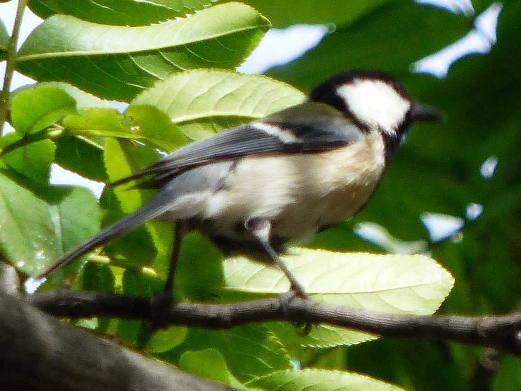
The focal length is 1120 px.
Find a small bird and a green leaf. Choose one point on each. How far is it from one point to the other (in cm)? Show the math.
Small bird: at (278, 174), depth ≈ 37.3 cm
Green leaf: at (139, 48), depth ≈ 32.3 cm
Difference across the image ≈ 5.4 cm
Depth difference = 37.3 - 32.3 = 5.0 cm
Total distance = √(difference across the image² + depth difference²) = √(5.4² + 5.0²) = 7.4 cm
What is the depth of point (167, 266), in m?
0.315
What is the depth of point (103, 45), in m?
0.323
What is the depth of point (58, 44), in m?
0.320
